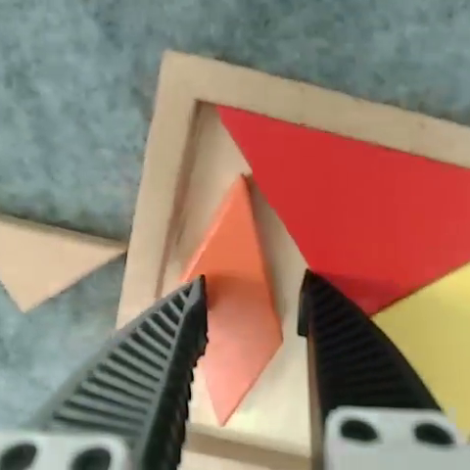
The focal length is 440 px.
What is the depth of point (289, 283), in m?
0.133
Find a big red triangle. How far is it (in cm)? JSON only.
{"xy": [370, 210], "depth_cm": 12.2}
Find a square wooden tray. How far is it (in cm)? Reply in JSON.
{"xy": [147, 235], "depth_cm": 12.7}
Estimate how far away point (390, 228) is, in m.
0.124
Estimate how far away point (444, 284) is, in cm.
12.8
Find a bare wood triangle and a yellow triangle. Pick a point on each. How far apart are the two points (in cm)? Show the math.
Bare wood triangle: at (33, 256), depth ≈ 12.5 cm
Yellow triangle: at (459, 334), depth ≈ 13.2 cm
Offset in the image plane ≈ 12.5 cm
Depth offset = 13.2 − 12.5 = 0.7 cm
Straight-line distance = √(offset in the image plane² + depth offset²) = √(12.5² + 0.7²) = 12.5 cm
